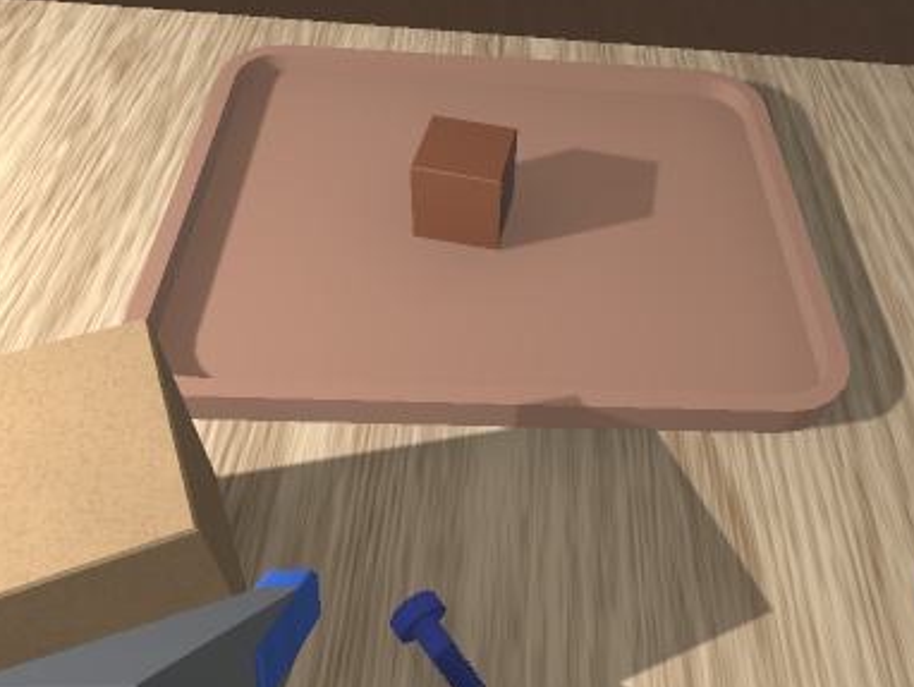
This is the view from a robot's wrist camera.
**Question:** L/R offset to the block at <462, 183> from the tips?
a) right: 4.6 cm b) left: 4.6 cm
**Answer:** b

**Question:** Pick whichever of the box at <39, 508> and the spot at pixel <235, 396> is closer to the fingertips.
a) the spot at pixel <235, 396> b) the box at <39, 508>
**Answer:** b

**Question:** Tell me whether the bolt is left or right of the end effector.
a) left b) right
**Answer:** a

